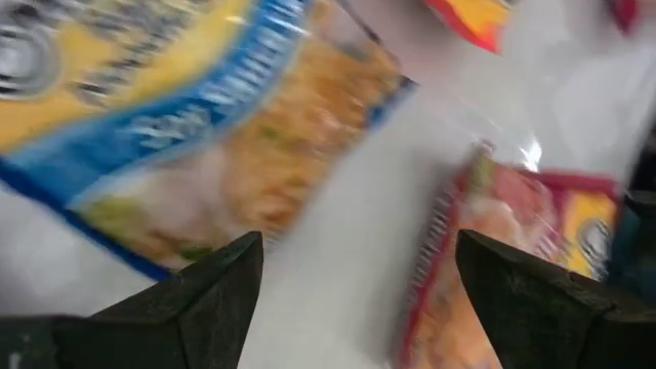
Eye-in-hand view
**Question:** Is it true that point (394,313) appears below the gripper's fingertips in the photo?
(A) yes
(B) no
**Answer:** (A)

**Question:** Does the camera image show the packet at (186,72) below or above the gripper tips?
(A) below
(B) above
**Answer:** (B)

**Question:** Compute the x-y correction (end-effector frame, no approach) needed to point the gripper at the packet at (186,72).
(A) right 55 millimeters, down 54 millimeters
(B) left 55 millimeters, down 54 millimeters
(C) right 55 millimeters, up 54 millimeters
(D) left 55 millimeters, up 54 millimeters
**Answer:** (D)

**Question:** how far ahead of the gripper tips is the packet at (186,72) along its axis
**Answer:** 11 millimeters

